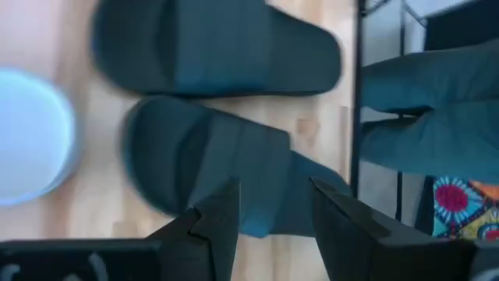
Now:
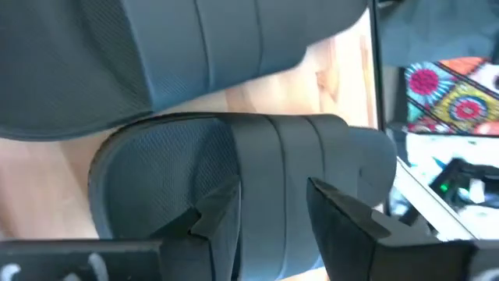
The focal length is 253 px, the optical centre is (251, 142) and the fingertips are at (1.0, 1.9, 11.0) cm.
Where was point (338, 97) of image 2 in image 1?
[314, 143]
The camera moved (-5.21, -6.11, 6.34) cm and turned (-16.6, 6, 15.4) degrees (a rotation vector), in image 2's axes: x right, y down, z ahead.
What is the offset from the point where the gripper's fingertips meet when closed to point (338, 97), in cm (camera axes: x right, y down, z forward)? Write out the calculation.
Same point in image 1: (314, 143)
Lens distortion: small
With the camera's turn undone = (314, 143) rotated by (16.6, -6, -15.4) degrees = (277, 55)
Shift in x = 277 − 338 = -61 px
Pixels from centre = 277 − 251 = 26 px
Depth = (focal length × move right − pixels from centre × move ahead) / shift = (253 × (-5.21) − 26 × 6.34) / (-61) = (-1318.13 − 164.84) / (-61) = -1482.97 / (-61) = 24.3 cm
Right of the camera = (x − centre x) × depth / focal length = (338 − 251) × 24.3 / 253 = 8.4 cm
Down from the camera = (y − centre y) × depth / focal length = (97 − 142) × 24.3 / 253 = -4.3 cm
Offset = (right, down, depth) − fingertips = (8.4, -4.3, 24.3) − (1.0, 1.9, 11.0) = (7.4, -6.2, 13.3) cm
Between the fingers? no
